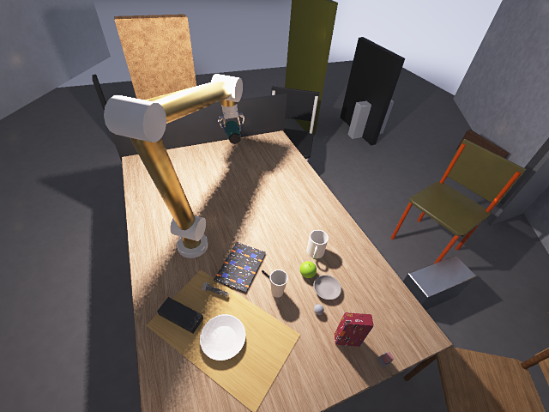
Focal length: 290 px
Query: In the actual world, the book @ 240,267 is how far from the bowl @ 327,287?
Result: roughly 38.4 cm
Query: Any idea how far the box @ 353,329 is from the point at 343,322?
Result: roughly 3.9 cm
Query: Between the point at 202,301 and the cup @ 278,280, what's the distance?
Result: roughly 31.5 cm
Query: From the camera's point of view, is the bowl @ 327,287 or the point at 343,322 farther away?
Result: the bowl @ 327,287
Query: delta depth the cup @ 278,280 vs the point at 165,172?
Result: roughly 27.9 cm
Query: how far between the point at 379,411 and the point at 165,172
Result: roughly 169.2 cm
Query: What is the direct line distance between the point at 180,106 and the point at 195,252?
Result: roughly 65.0 cm
